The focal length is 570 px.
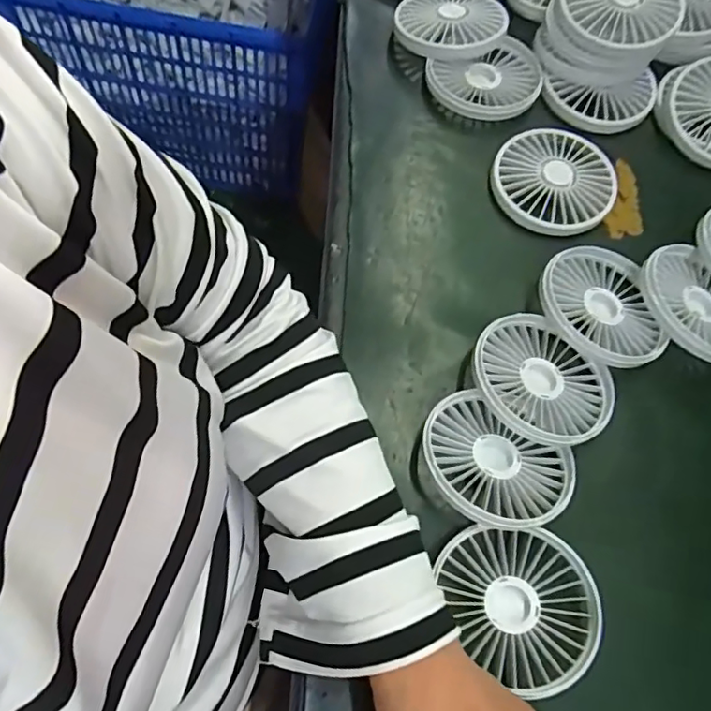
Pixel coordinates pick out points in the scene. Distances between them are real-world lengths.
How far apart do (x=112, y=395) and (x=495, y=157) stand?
350 mm

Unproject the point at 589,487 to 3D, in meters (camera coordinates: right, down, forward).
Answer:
(0.147, 0.084, 0.364)

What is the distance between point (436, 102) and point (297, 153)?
28.25 inches

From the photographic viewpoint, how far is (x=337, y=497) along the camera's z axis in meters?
0.262

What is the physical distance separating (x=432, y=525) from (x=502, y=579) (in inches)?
1.87

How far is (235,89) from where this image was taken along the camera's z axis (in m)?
1.053

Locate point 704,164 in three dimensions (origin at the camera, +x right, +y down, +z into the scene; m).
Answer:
(0.266, -0.144, 0.472)

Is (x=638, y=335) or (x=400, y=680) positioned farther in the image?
(x=638, y=335)

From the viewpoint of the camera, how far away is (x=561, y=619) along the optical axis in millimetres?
304

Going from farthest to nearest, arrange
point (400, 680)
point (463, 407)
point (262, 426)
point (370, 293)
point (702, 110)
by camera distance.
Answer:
1. point (702, 110)
2. point (370, 293)
3. point (463, 407)
4. point (262, 426)
5. point (400, 680)

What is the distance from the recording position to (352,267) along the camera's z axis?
1.321 feet

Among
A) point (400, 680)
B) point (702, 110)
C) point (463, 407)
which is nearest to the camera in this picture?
point (400, 680)

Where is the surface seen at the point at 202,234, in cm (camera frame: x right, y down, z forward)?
(-6.9, -5.4, 25.6)

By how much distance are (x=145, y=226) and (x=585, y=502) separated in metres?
0.301

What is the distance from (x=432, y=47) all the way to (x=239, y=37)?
2.007ft

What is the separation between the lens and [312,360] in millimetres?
288

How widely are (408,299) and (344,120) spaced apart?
0.160m

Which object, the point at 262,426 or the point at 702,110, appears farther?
the point at 702,110

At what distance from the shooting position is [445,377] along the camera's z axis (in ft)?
1.217

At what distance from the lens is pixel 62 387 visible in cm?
17.7

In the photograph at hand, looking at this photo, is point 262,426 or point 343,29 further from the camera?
point 343,29

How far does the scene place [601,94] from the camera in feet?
1.558

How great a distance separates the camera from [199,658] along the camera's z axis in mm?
289
